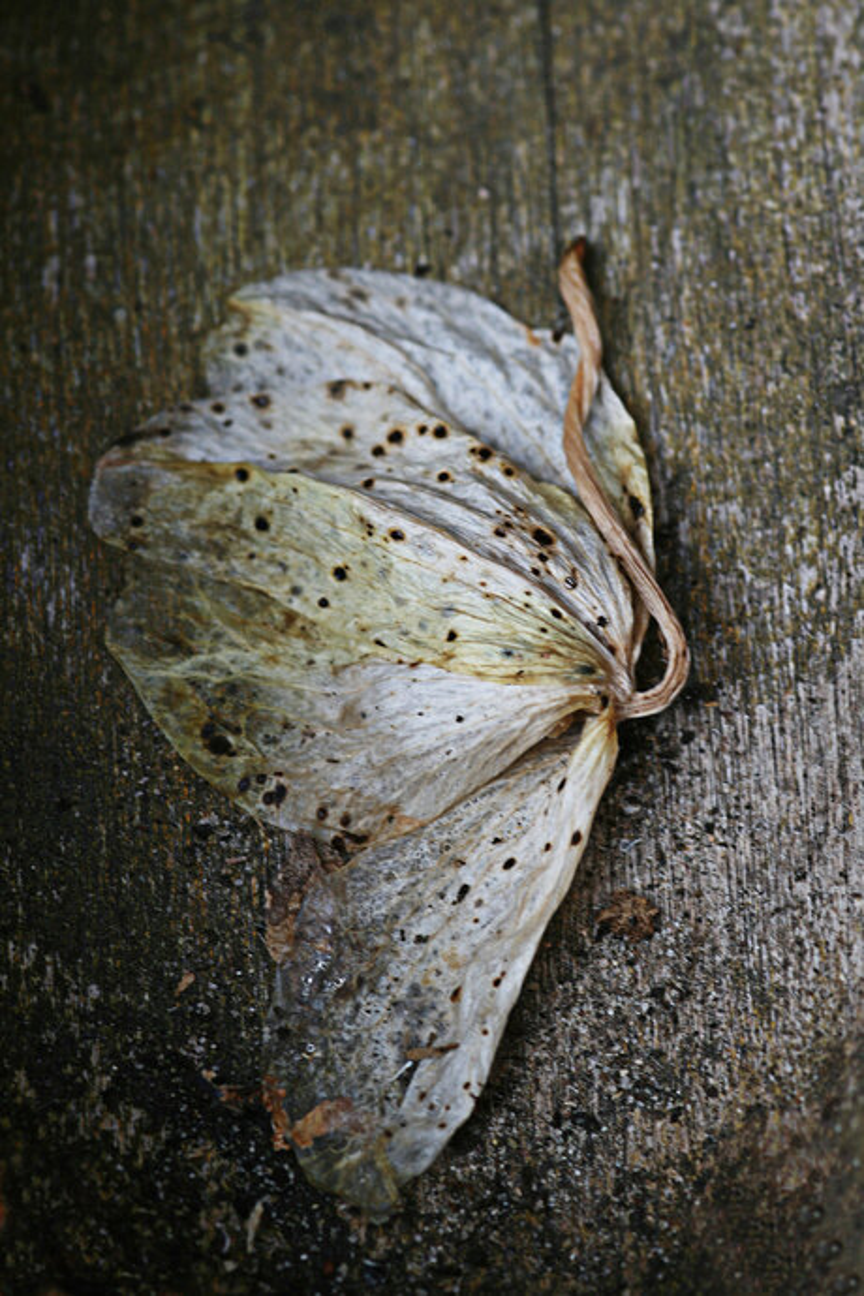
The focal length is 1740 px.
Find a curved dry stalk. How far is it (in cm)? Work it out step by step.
Position in the image: (600, 498)
Endpoints: (566, 254), (660, 709)
Apparent size = √((660 − 566)² + (709 − 254)²) = 465 px
Real size ≈ 3.0 cm
Distance from the camera = focal length × real size / apparent size = 1740 × 3.0 / 465 = 11.2 cm
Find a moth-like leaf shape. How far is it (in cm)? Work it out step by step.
Position in the image: (391, 667)
Endpoints: (384, 277), (391, 1208)
Apparent size = √((391 − 384)² + (1208 − 277)²) = 931 px
Real size ≈ 6.0 cm
Distance from the camera = focal length × real size / apparent size = 1740 × 6.0 / 931 = 11.2 cm
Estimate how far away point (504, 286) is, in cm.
12.2
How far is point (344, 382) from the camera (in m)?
0.118
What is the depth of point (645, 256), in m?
0.122
